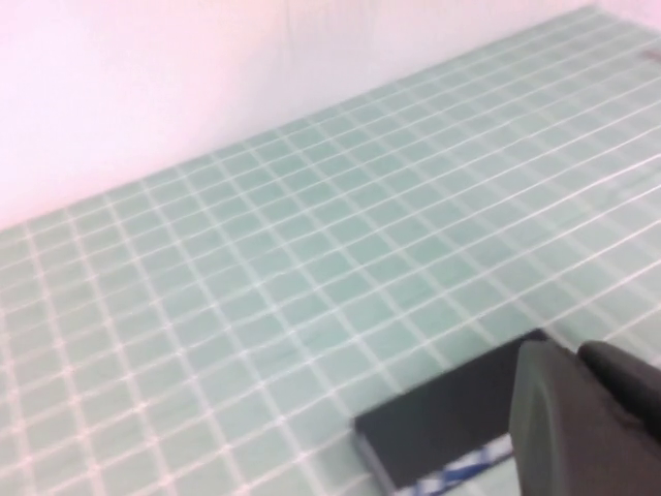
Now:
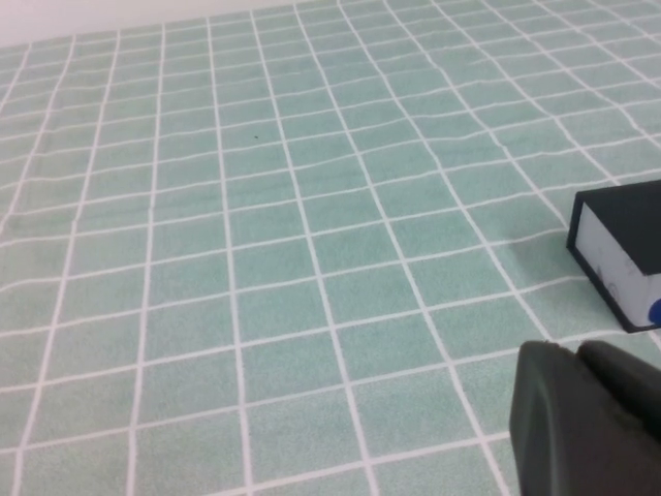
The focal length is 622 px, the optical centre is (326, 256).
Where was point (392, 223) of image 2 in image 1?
[230, 451]
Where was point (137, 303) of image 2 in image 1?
out of view
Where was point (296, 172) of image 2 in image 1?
[145, 409]
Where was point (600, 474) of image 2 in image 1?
on the gripper
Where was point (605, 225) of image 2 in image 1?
[371, 448]
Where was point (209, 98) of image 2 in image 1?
[51, 334]
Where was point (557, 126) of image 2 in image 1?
[337, 318]
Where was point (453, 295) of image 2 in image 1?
out of view
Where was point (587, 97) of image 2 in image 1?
[355, 281]
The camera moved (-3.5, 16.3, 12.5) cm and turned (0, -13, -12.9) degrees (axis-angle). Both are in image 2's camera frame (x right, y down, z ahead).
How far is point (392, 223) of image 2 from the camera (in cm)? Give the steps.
In image 1: (230, 451)
Lens distortion: small
Without the rotation = (230, 451) rotated by (0, 13, 12.9) degrees = (330, 438)
Shift in y = 438 - 223 = 215 px
Pixels from centre = 438 - 256 = 182 px
Depth = (focal length · move down - pixels from centre · move ahead) / shift = (622 · 16.3 - 182 · 12.5) / 215 = (10138.6 - 2275) / 215 = 7863.6 / 215 = 36.6 cm
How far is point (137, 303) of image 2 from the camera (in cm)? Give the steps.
In image 1: out of view, so can't triangulate
Estimated depth ≈ 34.3 cm
